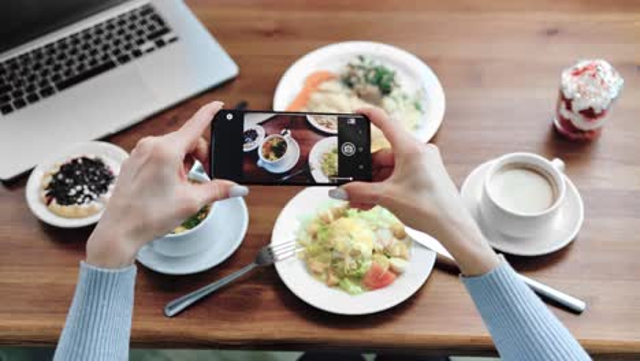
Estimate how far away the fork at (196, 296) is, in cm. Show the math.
Opposite edges: (163, 309), (296, 242)
Actual size across the view: about 22.1 cm
Apparent size = sqrt((296 - 163)^2 + (309 - 242)^2) = 149 px
Focal length: about 680 px
Depth = focal length * actual size / apparent size = 680 * 22.1 / 149 = 100.9 cm
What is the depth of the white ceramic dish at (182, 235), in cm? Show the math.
Opposite edges: (151, 247), (218, 203)
Actual size across the view: about 12.0 cm
Apparent size = sqrt((218 - 151)^2 + (247 - 203)^2) = 80 px
Depth = focal length * actual size / apparent size = 680 * 12.0 / 80 = 102.0 cm
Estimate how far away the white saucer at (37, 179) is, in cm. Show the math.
Opposite edges: (96, 140), (57, 227)
Actual size across the view: about 15.6 cm
Apparent size = sqrt((96 - 57)^2 + (227 - 140)^2) = 95 px
Depth = focal length * actual size / apparent size = 680 * 15.6 / 95 = 111.7 cm
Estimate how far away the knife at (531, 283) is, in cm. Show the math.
Opposite edges: (409, 235), (585, 308)
Actual size across the view: about 27.4 cm
Apparent size = sqrt((585 - 409)^2 + (308 - 235)^2) = 191 px
Depth = focal length * actual size / apparent size = 680 * 27.4 / 191 = 97.5 cm
